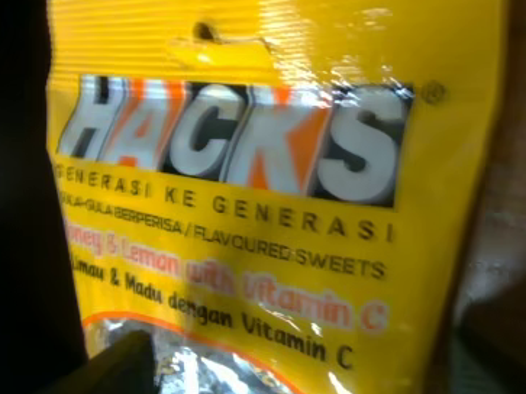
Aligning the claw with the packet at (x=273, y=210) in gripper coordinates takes 0.004 meters left and 0.031 meters up.
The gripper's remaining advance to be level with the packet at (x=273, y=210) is 0.009 meters.
